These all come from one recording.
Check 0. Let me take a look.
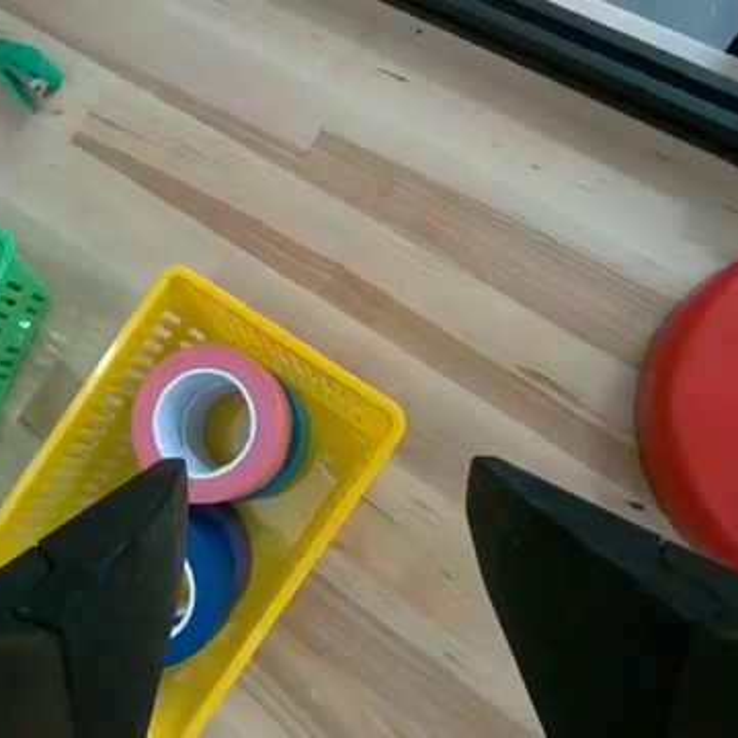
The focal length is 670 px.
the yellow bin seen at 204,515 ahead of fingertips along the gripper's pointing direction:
13 cm
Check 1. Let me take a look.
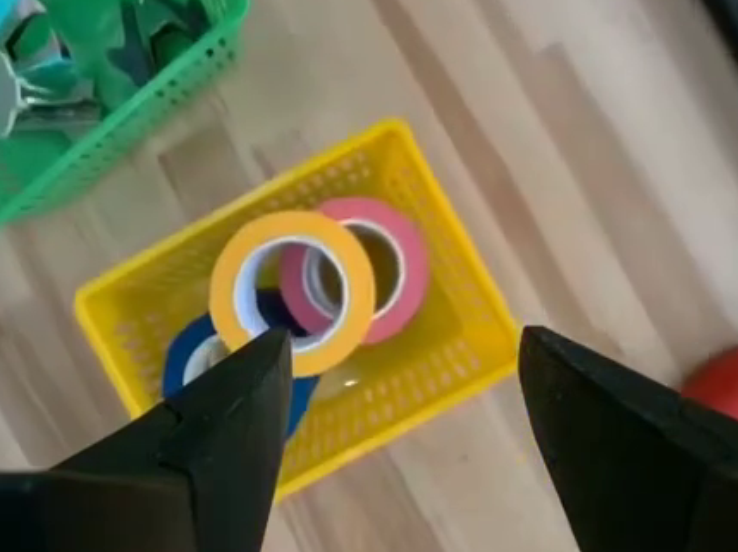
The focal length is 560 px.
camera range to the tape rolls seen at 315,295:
23 cm
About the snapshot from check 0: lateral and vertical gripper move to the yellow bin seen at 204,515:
Left 4 cm and down 9 cm
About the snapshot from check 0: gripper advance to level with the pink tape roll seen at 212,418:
18 cm
